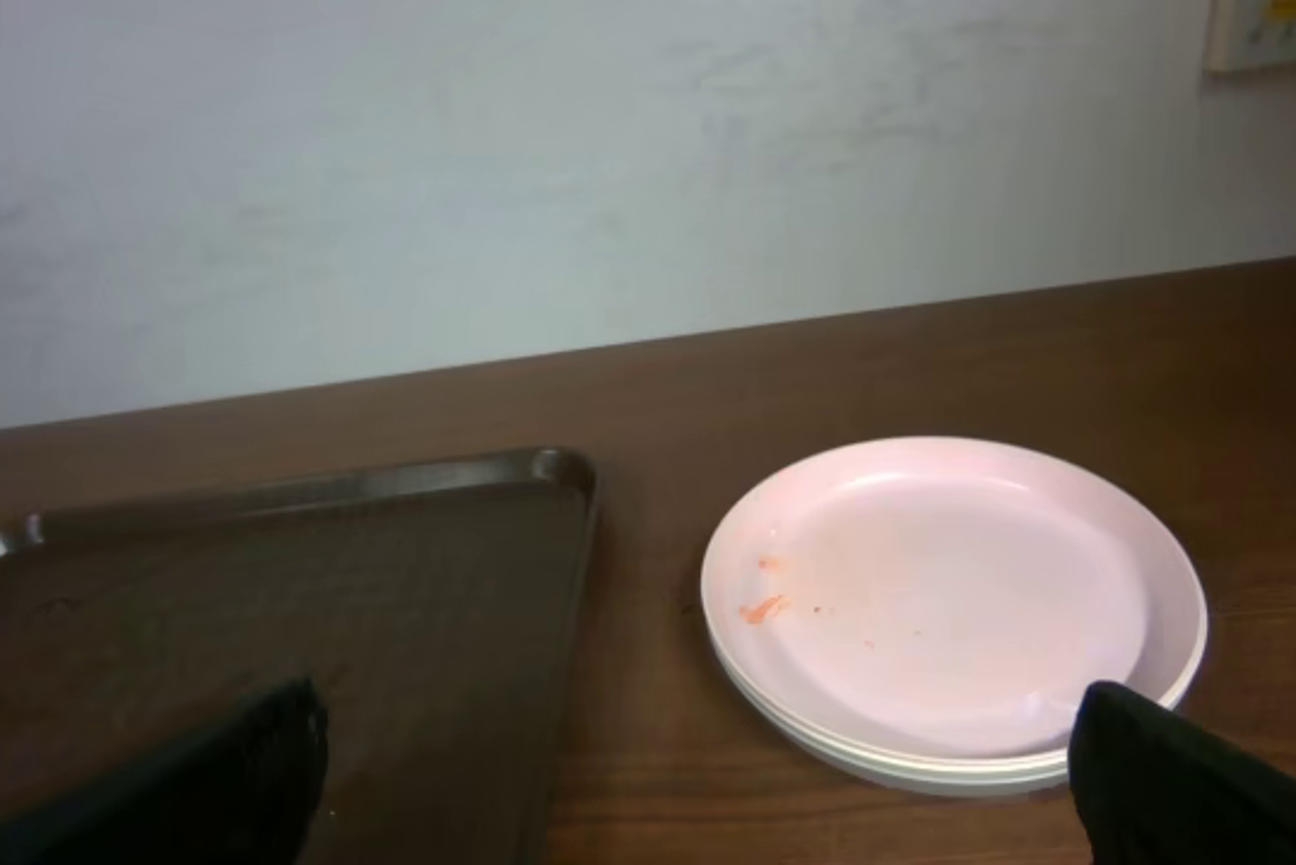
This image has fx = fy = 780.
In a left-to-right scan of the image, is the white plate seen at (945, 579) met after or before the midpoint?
after

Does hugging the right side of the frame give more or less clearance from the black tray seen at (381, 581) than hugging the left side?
more

